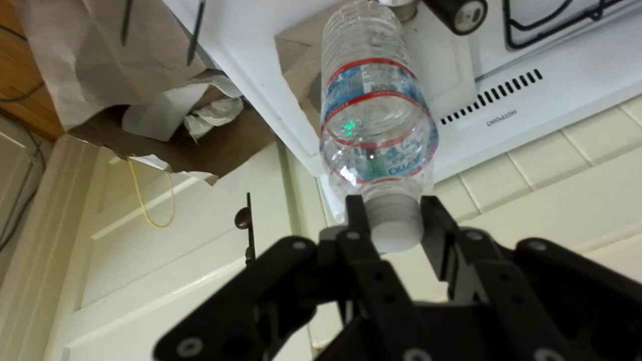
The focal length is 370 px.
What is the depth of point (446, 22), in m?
0.360
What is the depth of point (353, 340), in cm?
8.3
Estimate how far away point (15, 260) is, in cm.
122.6
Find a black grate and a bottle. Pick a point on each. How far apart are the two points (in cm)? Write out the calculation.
Black grate: pixel (520, 81), depth ≈ 55.9 cm
Bottle: pixel (379, 139), depth ≈ 18.3 cm
Gap across the image ≈ 30.1 cm
Depth gap = 55.9 − 18.3 = 37.6 cm
Total distance = √(gap across the image² + depth gap²) = √(30.1² + 37.6²) = 48.2 cm
